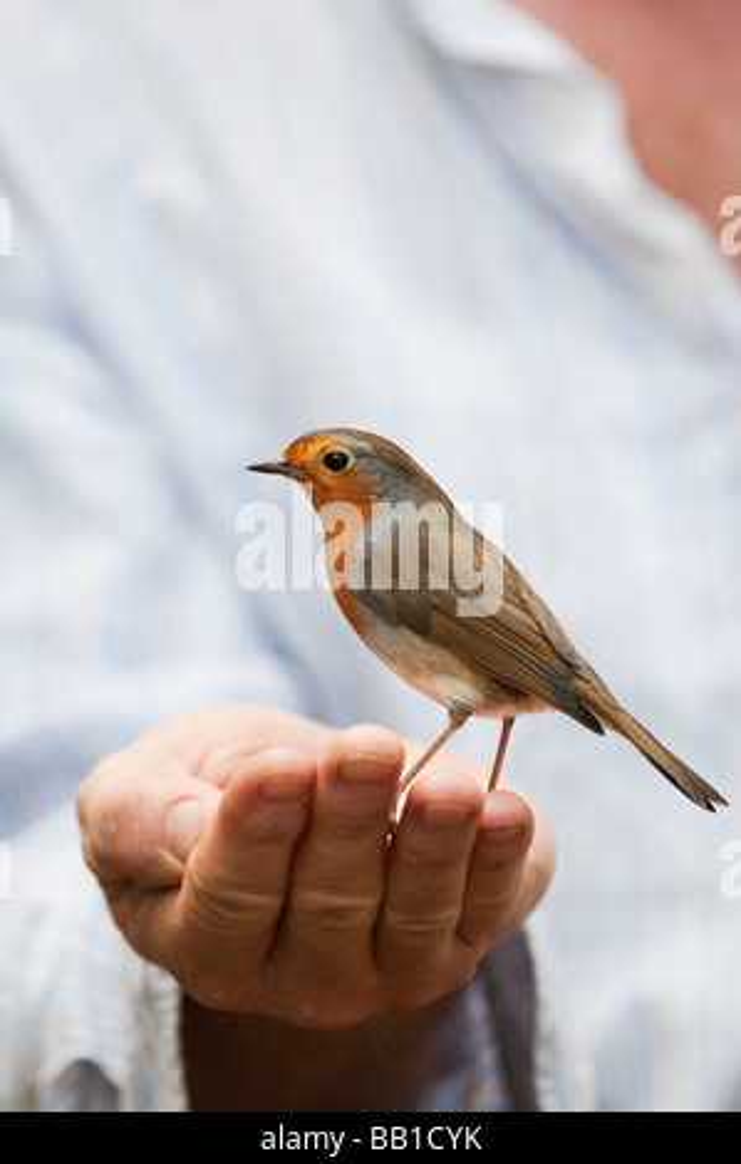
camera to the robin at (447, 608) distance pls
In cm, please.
48.0 centimeters
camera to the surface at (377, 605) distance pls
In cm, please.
47.7 centimeters
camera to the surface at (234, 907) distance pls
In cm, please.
56.7 centimeters
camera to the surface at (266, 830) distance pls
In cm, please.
53.2 centimeters
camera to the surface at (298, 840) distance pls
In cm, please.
54.5 centimeters
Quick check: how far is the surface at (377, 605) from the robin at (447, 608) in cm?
1.6 centimeters
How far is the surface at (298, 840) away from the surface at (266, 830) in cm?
1.6 centimeters
